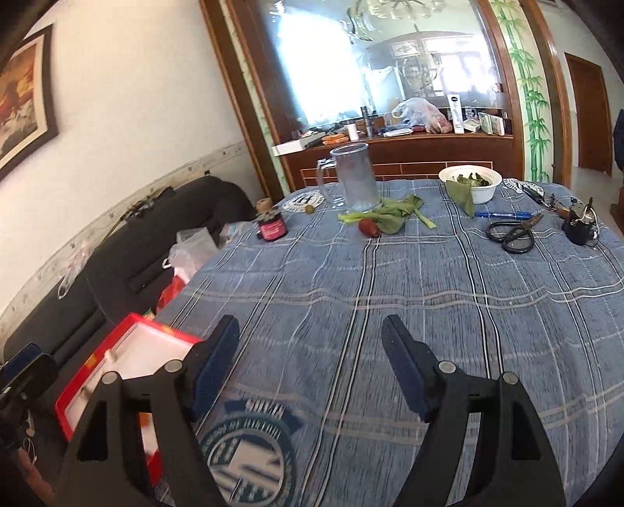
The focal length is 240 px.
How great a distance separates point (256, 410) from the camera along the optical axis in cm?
20.5

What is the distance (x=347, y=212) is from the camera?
1.684 ft

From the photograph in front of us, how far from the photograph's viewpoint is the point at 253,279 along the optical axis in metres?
0.41

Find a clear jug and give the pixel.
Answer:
(353, 181)

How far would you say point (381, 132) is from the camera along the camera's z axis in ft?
3.17

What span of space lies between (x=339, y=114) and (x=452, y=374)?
4.461ft

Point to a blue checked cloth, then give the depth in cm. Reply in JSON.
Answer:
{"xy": [390, 281], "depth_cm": 30.7}

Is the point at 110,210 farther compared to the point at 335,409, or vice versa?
the point at 110,210

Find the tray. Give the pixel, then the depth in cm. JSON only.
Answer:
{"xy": [129, 353], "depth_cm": 29.7}

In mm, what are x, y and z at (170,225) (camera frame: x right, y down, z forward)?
(-710, -166, 1074)

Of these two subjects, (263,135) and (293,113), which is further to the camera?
(263,135)

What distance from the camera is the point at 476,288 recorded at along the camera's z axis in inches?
9.39

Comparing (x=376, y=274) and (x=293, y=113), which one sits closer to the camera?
(x=376, y=274)

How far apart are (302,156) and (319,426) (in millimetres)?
1222

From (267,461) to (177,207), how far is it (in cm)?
124.9

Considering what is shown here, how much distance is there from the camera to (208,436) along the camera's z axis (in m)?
0.18

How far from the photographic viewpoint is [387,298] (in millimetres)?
287

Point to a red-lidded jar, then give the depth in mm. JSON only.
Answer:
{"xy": [272, 228], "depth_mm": 506}

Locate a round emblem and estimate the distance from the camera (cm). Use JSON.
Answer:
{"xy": [242, 440], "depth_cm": 17.6}

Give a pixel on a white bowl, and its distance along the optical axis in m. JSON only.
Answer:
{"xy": [473, 183], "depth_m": 0.395}

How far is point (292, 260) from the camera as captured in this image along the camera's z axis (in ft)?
1.39

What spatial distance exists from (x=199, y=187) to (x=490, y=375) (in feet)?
4.65

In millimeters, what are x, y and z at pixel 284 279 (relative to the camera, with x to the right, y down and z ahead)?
(-39, 34, 385)
